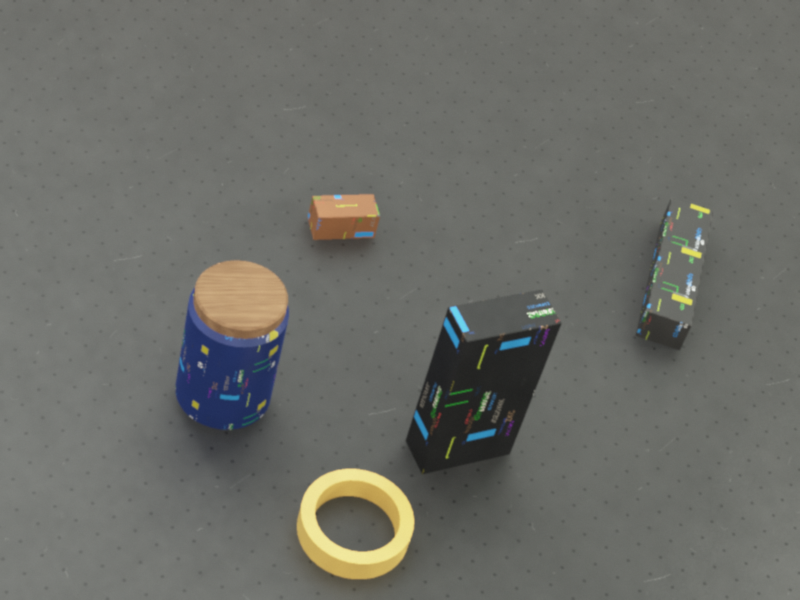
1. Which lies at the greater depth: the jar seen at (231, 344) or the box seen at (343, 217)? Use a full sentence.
Checking the jar seen at (231, 344) against the box seen at (343, 217), the farther from the camera turns out to be the box.
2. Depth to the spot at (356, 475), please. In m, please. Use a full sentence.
The distance from the camera to the spot at (356, 475) is 1.56 metres.
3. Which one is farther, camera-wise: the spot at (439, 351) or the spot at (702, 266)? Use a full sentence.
Of the spot at (439, 351) and the spot at (702, 266), the one sitting further away is the spot at (702, 266).
